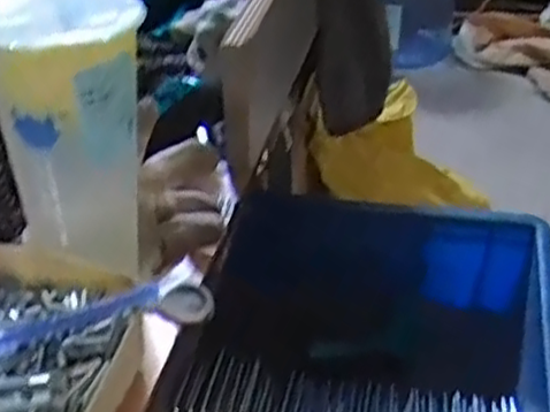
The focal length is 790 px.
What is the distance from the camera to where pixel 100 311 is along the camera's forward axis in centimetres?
41.7

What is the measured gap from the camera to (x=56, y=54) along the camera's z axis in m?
0.372

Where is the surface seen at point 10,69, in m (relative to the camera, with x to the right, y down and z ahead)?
(-0.128, -0.066, 0.383)

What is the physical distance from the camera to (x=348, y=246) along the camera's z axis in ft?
2.552

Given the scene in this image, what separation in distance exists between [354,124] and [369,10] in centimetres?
13.1

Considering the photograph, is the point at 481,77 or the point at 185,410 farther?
the point at 481,77

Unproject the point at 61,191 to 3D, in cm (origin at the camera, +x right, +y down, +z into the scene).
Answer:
(-11.5, -0.8, 42.7)

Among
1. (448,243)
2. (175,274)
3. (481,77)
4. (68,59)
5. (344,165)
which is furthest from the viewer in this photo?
(481,77)

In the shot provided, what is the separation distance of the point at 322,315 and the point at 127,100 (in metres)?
0.452

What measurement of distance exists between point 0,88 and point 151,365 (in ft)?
0.563

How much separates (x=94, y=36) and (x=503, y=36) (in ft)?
5.475

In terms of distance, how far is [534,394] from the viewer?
0.738 meters

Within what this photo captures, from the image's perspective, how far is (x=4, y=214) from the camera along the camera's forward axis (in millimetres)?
472

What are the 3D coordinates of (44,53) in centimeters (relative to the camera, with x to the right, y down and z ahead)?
(-10.8, -7.2, 37.1)

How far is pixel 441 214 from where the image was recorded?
76.7 cm

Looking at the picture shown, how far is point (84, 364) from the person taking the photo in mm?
410

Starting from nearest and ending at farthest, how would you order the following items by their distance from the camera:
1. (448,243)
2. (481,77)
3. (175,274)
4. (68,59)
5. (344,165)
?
(68,59) → (175,274) → (448,243) → (344,165) → (481,77)

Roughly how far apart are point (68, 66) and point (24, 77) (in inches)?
0.92

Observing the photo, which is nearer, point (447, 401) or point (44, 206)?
point (44, 206)

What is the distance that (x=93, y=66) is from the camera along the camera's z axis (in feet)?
1.273

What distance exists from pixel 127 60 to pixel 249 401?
1.319ft

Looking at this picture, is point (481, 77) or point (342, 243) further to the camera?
point (481, 77)

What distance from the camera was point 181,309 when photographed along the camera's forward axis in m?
0.489
